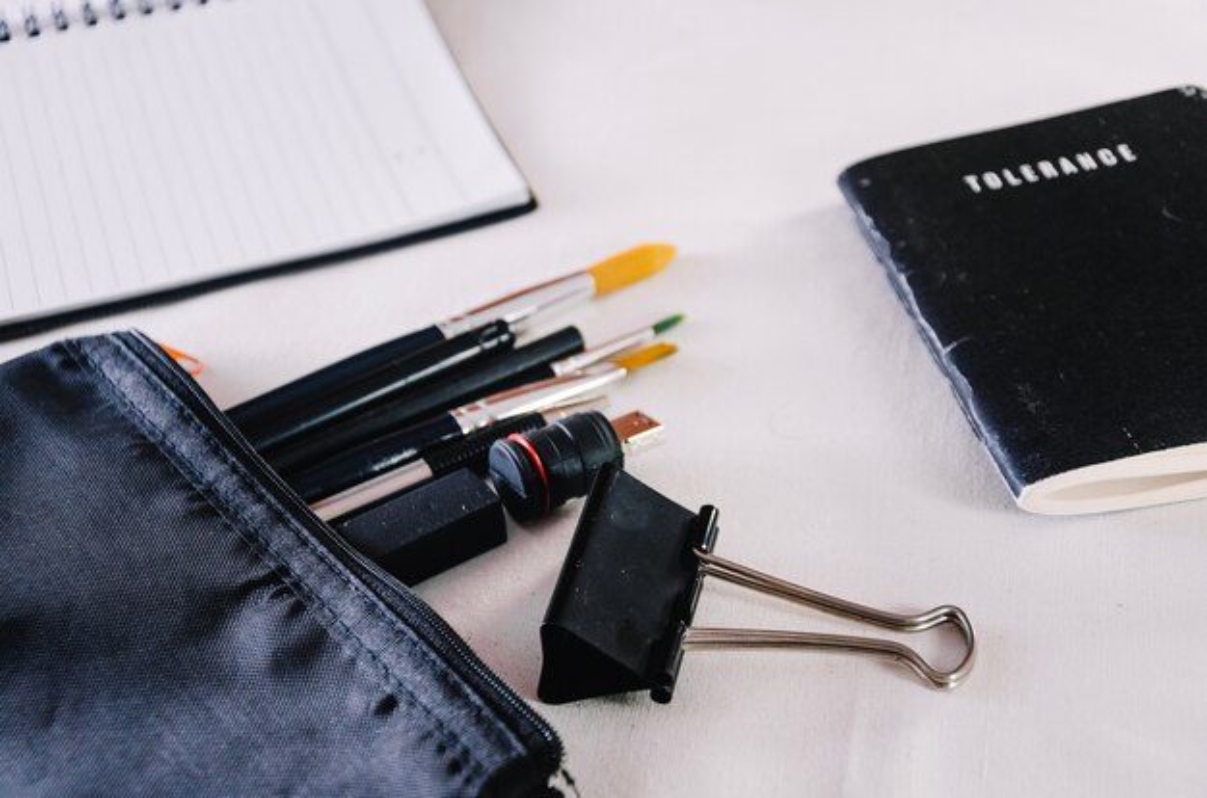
The black pen barrel at x=430, y=401 vs the pencil case zipper, which is nearer the lens?
Answer: the pencil case zipper
How far does the camera sit from the black binder clip?
Answer: 446 mm
What length does the black binder clip have?
Answer: 92 mm
Teleop here, how wide is the black binder clip so I can set the jaws?
Answer: 42 mm
